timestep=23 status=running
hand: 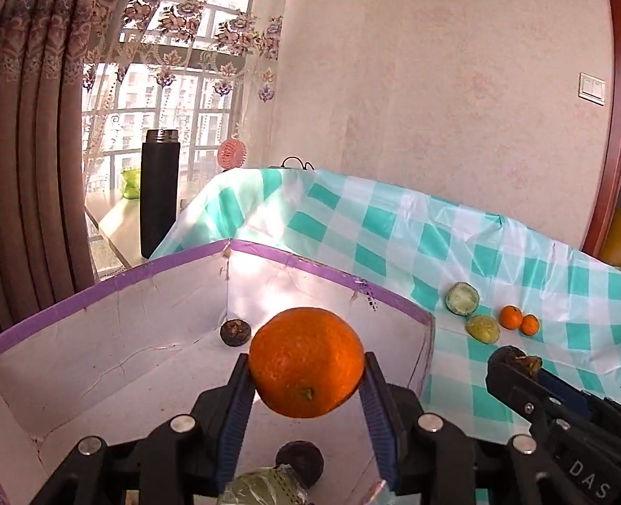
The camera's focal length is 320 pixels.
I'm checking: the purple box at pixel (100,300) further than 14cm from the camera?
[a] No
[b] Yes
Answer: [b] Yes
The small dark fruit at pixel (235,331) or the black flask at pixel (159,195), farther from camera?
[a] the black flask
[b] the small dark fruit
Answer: [a] the black flask
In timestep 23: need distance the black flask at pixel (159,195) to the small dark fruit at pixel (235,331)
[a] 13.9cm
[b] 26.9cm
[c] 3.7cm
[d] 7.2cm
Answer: [b] 26.9cm
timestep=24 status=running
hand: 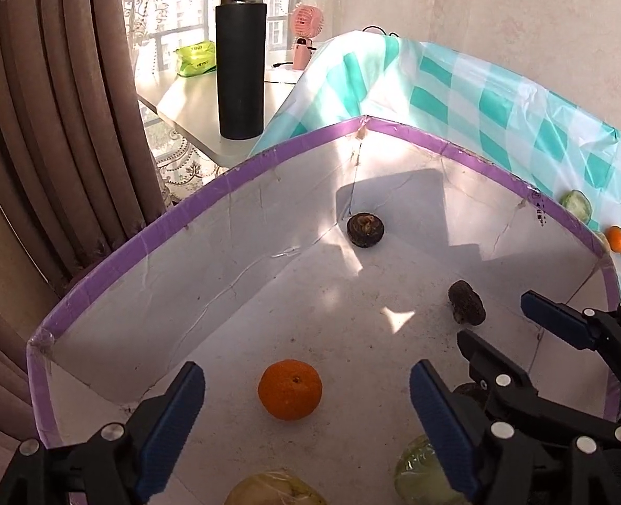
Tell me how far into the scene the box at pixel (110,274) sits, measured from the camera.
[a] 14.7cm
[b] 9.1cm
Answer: [a] 14.7cm
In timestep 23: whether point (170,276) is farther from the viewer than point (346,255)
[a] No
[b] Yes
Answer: [a] No
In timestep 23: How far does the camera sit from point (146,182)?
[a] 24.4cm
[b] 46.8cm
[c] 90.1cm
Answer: [b] 46.8cm
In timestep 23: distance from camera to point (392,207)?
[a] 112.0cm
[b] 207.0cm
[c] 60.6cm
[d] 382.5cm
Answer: [c] 60.6cm
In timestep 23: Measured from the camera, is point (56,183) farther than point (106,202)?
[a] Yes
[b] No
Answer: [b] No
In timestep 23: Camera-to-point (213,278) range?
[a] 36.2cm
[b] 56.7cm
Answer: [a] 36.2cm
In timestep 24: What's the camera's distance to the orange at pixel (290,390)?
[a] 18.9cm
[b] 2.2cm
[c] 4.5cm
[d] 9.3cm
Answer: [a] 18.9cm
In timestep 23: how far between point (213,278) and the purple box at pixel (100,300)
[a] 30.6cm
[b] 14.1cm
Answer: [b] 14.1cm
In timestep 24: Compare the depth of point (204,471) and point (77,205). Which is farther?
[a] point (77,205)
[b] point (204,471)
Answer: [a] point (77,205)
